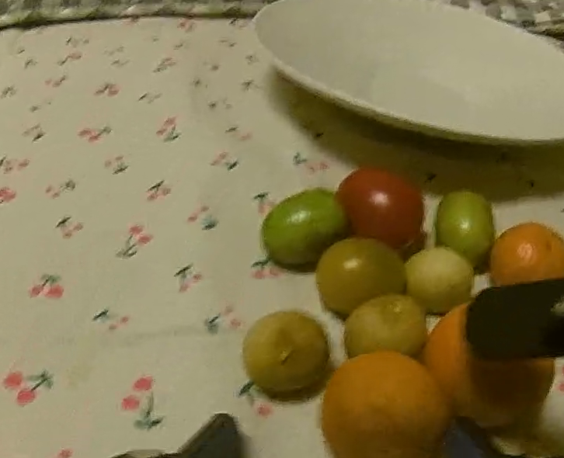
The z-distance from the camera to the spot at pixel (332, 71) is 13.1in.
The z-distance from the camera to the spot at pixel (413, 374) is 5.9in.
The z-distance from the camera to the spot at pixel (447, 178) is 11.0in.
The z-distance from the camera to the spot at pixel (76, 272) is 8.4in.
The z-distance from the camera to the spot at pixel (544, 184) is 11.2in.
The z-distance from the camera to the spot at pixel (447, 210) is 9.1in.
